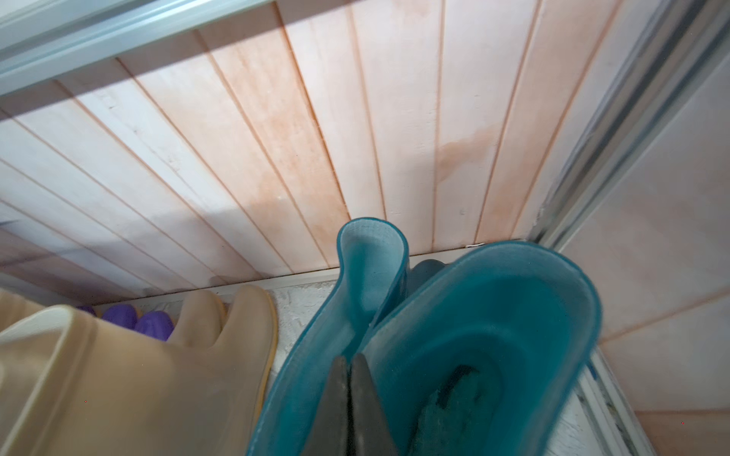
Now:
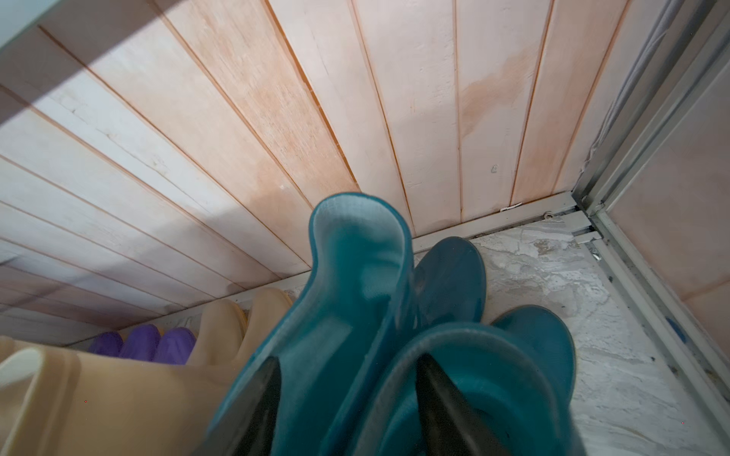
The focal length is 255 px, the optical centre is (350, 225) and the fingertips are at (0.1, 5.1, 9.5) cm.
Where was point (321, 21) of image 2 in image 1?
[334, 79]
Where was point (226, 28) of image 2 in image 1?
[258, 70]
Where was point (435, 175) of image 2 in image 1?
[413, 208]
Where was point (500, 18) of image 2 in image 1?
[473, 102]
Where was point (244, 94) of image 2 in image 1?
[262, 120]
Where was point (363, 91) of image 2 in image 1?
[361, 134]
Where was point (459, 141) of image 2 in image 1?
[435, 185]
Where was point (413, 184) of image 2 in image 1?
[393, 213]
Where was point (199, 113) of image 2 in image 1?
[220, 127]
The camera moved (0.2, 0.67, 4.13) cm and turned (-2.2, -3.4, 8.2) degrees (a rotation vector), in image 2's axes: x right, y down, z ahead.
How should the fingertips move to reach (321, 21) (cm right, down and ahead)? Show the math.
Same point in image 1: (334, 79)
Lens distortion: small
With the camera's turn undone = (334, 79) rotated by (2.2, 3.4, -8.2) degrees = (327, 69)
Shift in y = 69 − 21 = 48 px
Pixels from centre = 69 − 225 = -156 px
Depth = (focal length × move down − pixels from centre × move ahead) / shift = (255 × 0.67 − (-156) × 4.13) / 48 = (170.85 − (-644.28)) / 48 = 815.13 / 48 = 17.0 cm
Right of the camera ≈ -1.9 cm
Down from the camera ≈ -12.6 cm
From the fingertips = (right, down, depth) − fingertips = (-1.9, -12.6, 17.0) − (0.1, 5.1, 9.5) = (-2.0, -17.7, 7.5) cm
Would the fingertips close on that exact spot? no
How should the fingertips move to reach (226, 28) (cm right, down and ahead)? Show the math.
Same point in image 1: (258, 70)
Lens distortion: small
With the camera's turn undone = (258, 70) rotated by (2.2, 3.4, -8.2) degrees = (251, 74)
Shift in y = 74 − 28 = 46 px
Pixels from centre = 74 − 225 = -151 px
Depth = (focal length × move down − pixels from centre × move ahead) / shift = (255 × 0.67 − (-151) × 4.13) / 46 = (170.85 − (-623.63)) / 46 = 794.48 / 46 = 17.3 cm
Right of the camera ≈ -8.4 cm
Down from the camera ≈ -12.5 cm
From the fingertips = (right, down, depth) − fingertips = (-8.4, -12.5, 17.3) − (0.1, 5.1, 9.5) = (-8.5, -17.6, 7.8) cm
Would the fingertips close on that exact spot? no
